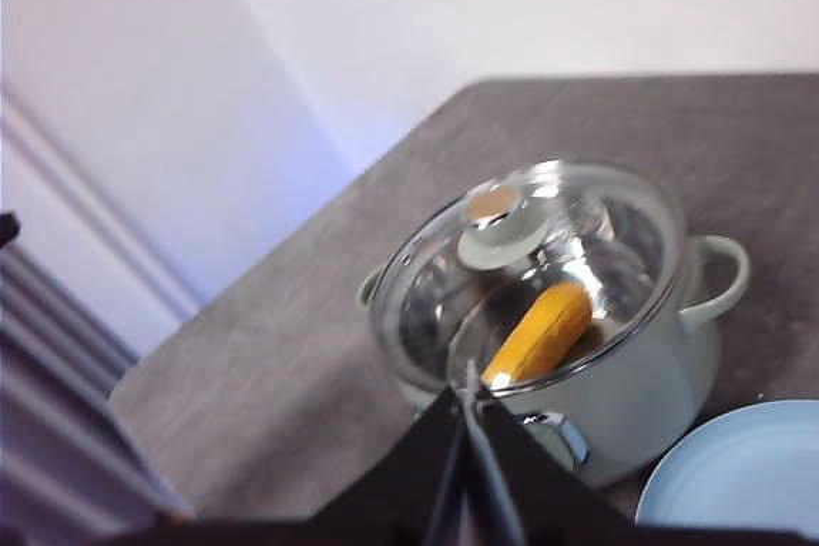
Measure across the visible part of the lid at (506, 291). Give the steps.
Physical size ≈ 22.9 cm
Edge pixels: (393, 365), (662, 192)
Apparent size = √((662 - 393)² + (365 - 192)²) = 320 px
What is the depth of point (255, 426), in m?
0.670
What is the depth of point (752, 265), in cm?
56.8
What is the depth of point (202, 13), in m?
1.398
